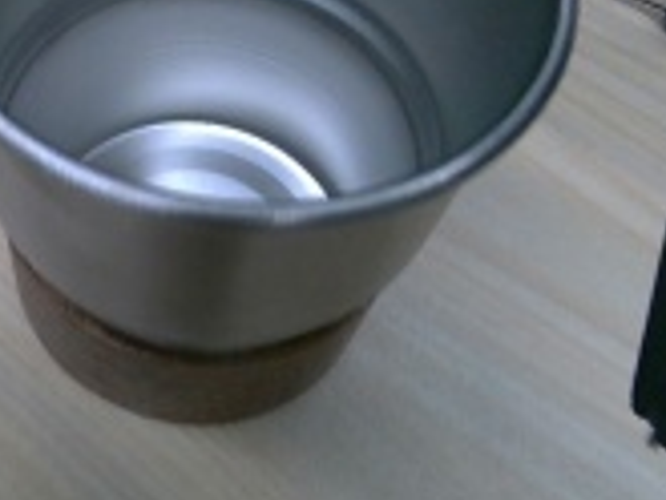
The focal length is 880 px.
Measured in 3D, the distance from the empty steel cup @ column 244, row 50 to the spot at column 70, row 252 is 7.1cm.
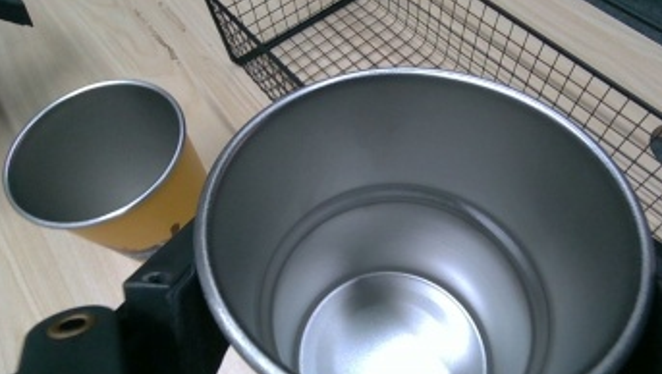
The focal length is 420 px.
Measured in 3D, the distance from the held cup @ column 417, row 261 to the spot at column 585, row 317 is 6.1cm.
